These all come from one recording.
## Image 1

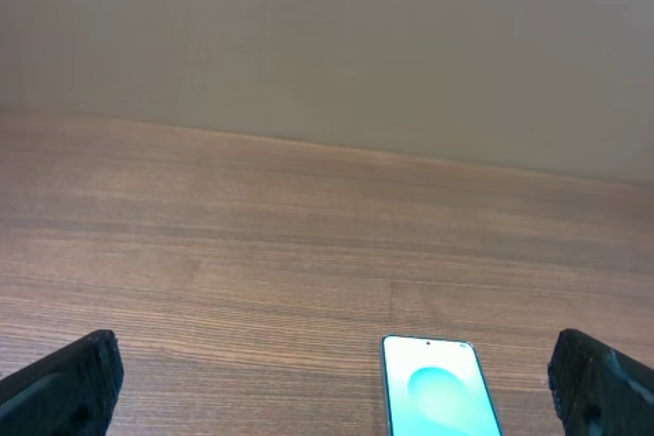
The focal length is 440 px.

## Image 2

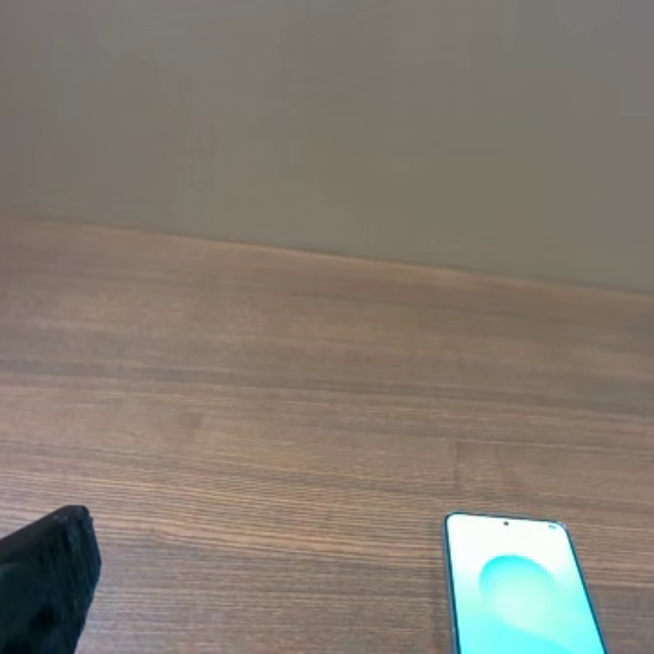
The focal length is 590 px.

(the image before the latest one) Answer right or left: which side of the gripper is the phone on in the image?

Right.

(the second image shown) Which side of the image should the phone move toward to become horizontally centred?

Left.

